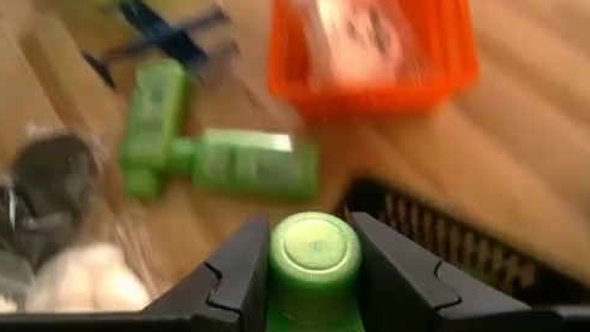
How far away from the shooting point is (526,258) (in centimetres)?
17.9

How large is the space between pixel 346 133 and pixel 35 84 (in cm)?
26.6

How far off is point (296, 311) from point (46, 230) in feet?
0.783

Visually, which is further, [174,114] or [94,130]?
[94,130]

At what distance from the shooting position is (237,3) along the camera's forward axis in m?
0.321

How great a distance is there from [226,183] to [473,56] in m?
0.155

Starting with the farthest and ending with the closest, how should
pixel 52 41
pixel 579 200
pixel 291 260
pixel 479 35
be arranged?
pixel 52 41 → pixel 479 35 → pixel 579 200 → pixel 291 260

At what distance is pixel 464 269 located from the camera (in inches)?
7.87

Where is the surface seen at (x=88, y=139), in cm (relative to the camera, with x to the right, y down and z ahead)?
(-15.9, -2.1, 29.2)

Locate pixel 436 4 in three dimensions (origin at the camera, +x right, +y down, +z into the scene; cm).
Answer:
(9.3, -10.7, 26.0)

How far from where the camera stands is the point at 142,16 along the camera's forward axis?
0.321 meters

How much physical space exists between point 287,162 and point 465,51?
0.375 ft

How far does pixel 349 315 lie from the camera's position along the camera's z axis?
0.295 ft

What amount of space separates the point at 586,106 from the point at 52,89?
391 mm

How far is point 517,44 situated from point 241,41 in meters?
0.197

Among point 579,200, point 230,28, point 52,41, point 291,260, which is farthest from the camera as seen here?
point 52,41

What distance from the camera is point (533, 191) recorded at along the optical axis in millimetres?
235

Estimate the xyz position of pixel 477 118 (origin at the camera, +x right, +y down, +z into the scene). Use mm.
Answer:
(117, -31, 256)

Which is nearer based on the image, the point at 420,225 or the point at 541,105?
the point at 420,225

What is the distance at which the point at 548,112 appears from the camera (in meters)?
0.251

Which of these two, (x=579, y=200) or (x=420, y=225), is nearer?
(x=420, y=225)

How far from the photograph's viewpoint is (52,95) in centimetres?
31.4

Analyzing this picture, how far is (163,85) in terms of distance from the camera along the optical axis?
0.893ft
